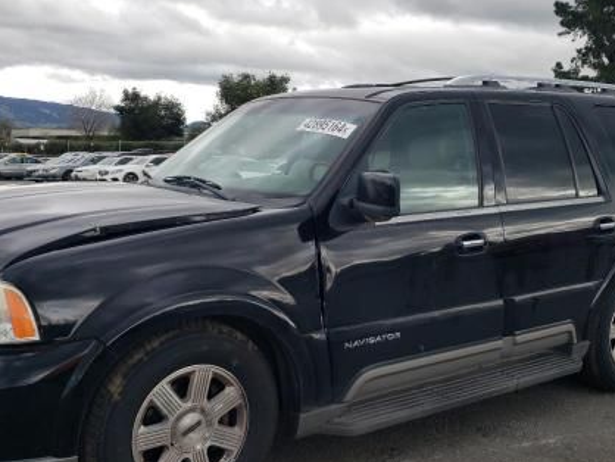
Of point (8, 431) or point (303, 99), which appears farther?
point (303, 99)

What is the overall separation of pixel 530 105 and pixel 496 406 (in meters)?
1.80

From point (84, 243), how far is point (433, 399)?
1883mm

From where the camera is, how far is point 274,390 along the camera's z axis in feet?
11.0

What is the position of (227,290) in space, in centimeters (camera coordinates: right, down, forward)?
(-32, 24, 313)

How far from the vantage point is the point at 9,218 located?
3339 millimetres

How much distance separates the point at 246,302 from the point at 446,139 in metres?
1.55

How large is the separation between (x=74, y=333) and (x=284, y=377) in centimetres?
97

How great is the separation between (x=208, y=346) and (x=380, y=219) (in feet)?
3.20

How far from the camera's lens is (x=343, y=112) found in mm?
4008

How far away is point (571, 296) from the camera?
4.49m

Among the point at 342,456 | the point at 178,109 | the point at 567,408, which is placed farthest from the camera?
the point at 178,109

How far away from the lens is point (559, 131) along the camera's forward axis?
15.3 ft

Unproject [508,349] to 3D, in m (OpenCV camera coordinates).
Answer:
(1.08, 0.64, 4.19)

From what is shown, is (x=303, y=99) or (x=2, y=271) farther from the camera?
(x=303, y=99)

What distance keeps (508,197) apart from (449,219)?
1.64 ft

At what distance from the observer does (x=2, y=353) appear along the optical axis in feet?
9.16

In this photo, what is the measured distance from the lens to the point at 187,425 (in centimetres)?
312

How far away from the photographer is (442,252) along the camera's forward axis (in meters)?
3.82

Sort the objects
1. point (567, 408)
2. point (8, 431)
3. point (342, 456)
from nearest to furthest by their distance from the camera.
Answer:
point (8, 431) < point (342, 456) < point (567, 408)

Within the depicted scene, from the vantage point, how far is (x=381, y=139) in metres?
3.82

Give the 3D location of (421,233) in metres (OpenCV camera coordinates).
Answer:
(0.55, 0.01, 3.77)

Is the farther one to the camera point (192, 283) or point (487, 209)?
point (487, 209)
